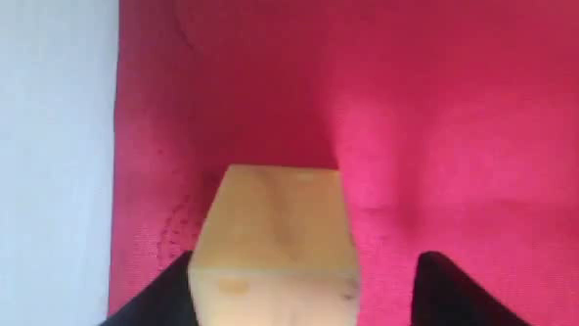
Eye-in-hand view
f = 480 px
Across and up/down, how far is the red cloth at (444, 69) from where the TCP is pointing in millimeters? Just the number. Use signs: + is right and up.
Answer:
37, 47
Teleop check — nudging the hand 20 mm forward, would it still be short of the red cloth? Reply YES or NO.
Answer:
YES
